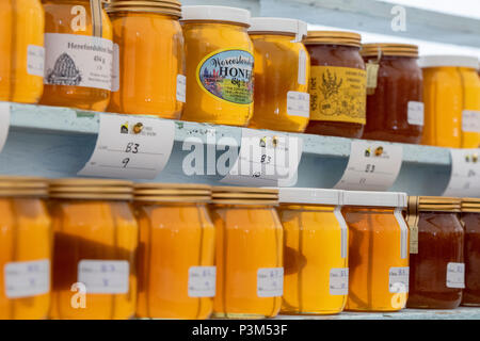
The estimated length of the jar of golden honey near (93,249) is 125 millimeters.
The length of the white plastic lid near (216,14) is about 70 millimeters.
For the jar of golden honey near (93,249), the width is 74 millimeters.
A grasp on the jar of dark amber honey near (336,84) requires a jaw opening of about 64 millimeters.
The span of the jar of dark amber honey near (336,84) along its longest direction is 119 millimeters.
The longest visible dimension of the gold metal lid near (92,189) is 74 millimeters.
The estimated distance from the jar label near (78,61) to the jar of golden honey near (93,249) is 181 millimeters.
